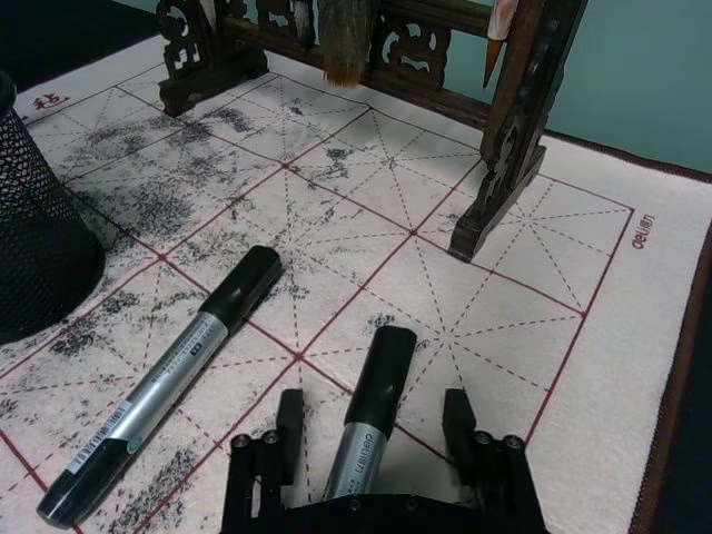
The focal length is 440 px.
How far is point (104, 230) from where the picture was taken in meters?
0.25

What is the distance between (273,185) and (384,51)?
10.4 centimetres

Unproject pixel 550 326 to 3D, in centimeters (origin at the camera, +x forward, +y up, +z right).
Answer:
(21.1, -2.9, 9.5)

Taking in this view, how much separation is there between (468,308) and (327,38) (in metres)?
0.16

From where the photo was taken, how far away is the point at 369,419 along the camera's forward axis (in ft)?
0.54

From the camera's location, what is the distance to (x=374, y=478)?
0.16 meters

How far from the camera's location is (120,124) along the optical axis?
0.33 m

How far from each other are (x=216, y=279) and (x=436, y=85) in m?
0.16

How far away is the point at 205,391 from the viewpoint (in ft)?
0.62

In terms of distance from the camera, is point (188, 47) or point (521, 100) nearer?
point (521, 100)

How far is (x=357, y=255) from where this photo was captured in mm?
242

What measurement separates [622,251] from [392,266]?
130 millimetres

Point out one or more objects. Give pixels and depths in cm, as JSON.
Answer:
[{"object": "mat", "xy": [534, 256], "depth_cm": 24.1}, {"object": "marker", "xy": [375, 378], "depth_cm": 17.5}]

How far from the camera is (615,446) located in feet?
0.57

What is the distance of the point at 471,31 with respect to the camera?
208mm

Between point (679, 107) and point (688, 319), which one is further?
point (679, 107)

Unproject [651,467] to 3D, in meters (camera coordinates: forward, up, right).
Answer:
(0.167, -0.077, 0.115)

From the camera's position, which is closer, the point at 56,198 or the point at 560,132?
the point at 56,198
